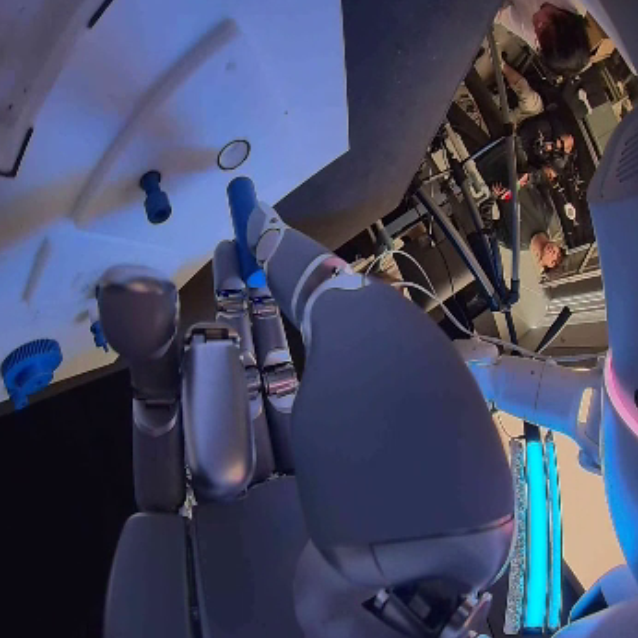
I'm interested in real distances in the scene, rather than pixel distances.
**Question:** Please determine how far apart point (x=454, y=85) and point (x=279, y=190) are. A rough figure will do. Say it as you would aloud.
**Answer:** Twenty-one centimetres.

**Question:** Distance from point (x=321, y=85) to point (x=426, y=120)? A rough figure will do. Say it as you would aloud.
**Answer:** Nineteen centimetres.

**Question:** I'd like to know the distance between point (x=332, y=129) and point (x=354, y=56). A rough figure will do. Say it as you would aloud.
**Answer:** Six centimetres.

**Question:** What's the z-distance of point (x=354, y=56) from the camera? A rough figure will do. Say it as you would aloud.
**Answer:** Twelve centimetres.

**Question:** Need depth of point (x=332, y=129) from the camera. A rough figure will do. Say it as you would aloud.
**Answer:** Eighteen centimetres.

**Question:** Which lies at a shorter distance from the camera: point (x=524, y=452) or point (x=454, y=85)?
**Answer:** Point (x=454, y=85).

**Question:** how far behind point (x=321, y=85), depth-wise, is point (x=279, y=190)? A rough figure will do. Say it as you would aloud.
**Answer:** Nine centimetres.

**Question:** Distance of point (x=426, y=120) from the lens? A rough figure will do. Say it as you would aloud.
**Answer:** Twenty-five centimetres.

